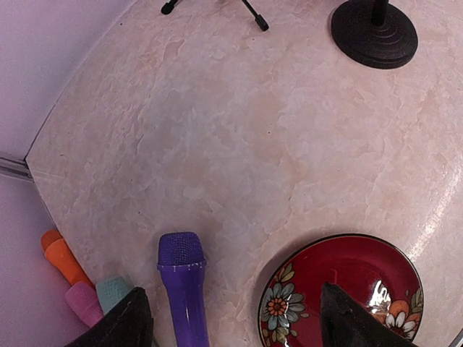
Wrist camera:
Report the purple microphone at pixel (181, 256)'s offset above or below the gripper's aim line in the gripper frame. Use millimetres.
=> 79 down
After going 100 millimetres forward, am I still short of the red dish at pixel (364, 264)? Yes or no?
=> No
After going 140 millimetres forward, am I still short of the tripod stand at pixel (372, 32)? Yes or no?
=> Yes
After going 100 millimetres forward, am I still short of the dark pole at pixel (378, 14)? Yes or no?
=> Yes
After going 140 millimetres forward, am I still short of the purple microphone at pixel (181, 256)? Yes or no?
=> No
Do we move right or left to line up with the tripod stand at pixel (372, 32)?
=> right
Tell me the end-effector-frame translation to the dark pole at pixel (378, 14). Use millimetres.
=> 166 right, 154 up, 211 forward
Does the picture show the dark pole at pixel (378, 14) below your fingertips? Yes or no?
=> No
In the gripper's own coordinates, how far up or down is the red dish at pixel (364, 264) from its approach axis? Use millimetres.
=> 77 down
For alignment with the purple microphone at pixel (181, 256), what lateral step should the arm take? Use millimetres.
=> 47 left
